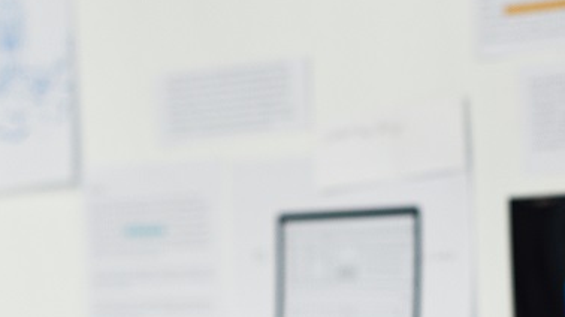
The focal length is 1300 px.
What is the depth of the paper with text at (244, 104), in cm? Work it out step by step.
Edge pixels: (160, 106), (311, 92)
True size ≈ 13.2 cm
Size in pixels = √((311 − 160)² + (106 − 92)²) = 152 px
Distance = focal length × true size ÷ size in pixels = 1300 × 13.2 ÷ 152 = 112.9 cm
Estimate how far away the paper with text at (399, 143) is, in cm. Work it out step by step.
Edge pixels: (313, 157), (467, 132)
True size ≈ 12.5 cm
Size in pixels = √((467 − 313)² + (157 − 132)²) = 156 px
Distance = focal length × true size ÷ size in pixels = 1300 × 12.5 ÷ 156 = 104.2 cm
